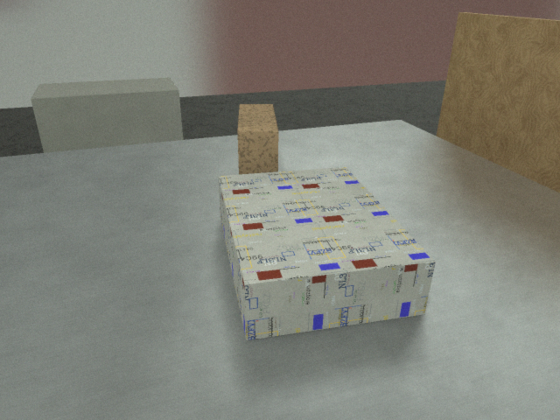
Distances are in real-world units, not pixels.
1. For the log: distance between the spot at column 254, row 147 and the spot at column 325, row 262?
24.2 centimetres
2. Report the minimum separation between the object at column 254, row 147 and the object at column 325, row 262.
3.7 centimetres
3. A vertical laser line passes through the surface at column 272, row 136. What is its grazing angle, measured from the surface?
0 deg
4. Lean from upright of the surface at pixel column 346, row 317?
0 deg
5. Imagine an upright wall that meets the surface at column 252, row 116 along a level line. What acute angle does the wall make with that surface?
90 deg
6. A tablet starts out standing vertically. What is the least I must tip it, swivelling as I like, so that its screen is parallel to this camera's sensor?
27 deg
